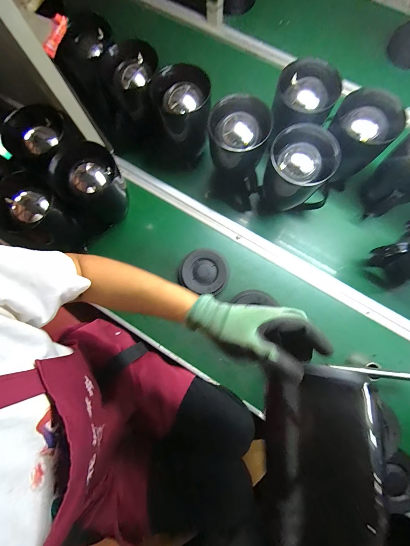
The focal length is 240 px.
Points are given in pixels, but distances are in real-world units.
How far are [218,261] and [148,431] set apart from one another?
40.1 cm

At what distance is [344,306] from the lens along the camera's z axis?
1.950ft

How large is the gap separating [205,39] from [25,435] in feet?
3.163

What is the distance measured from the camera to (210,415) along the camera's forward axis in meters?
0.508

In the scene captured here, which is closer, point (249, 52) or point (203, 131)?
point (203, 131)

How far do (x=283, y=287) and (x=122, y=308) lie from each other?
404mm

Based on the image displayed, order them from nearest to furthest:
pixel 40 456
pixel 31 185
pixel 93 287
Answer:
pixel 40 456 → pixel 93 287 → pixel 31 185

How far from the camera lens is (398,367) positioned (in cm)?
56.1

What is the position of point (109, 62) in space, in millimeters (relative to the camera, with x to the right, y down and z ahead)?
(-221, -488, 556)

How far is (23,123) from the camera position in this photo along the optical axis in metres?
0.521

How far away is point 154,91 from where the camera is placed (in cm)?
56.4

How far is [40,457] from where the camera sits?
9.47 inches

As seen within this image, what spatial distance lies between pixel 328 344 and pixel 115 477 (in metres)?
0.473

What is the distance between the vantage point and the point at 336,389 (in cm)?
25.7

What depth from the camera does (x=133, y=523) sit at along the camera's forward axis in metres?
0.481

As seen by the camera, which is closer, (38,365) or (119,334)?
(38,365)

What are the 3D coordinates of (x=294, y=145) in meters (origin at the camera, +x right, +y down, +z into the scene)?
(0.184, -0.263, 0.495)

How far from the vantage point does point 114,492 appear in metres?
0.455

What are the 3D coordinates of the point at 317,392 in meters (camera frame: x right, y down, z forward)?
(0.126, 0.134, 0.269)

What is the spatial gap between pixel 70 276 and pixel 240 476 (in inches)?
20.80

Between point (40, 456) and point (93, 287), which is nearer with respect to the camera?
point (40, 456)

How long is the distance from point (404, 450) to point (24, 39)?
1077 mm

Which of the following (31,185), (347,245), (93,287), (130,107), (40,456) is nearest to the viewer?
(40,456)
